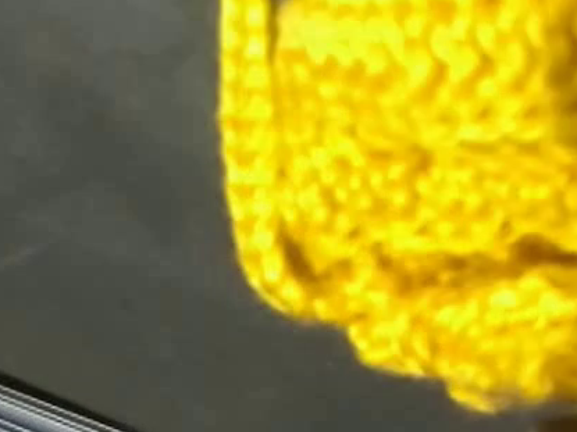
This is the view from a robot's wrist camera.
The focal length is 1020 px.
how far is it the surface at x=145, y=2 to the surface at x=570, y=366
The 3D distance between the surface at x=145, y=2 and the surface at x=570, y=366 comes to 0.128m.
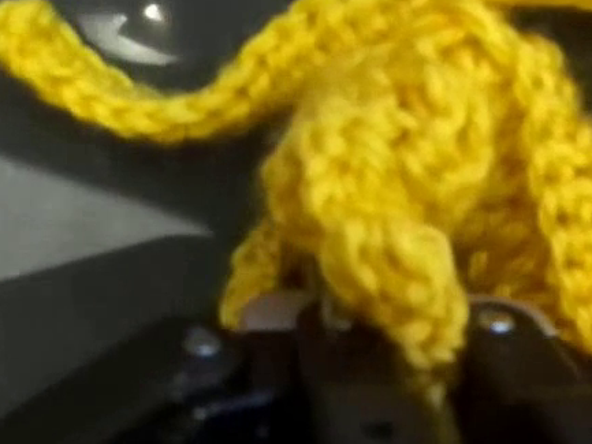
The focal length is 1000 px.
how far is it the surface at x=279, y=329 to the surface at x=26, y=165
The 3D distance between the surface at x=279, y=329 and the surface at x=26, y=165 comes to 0.063m.
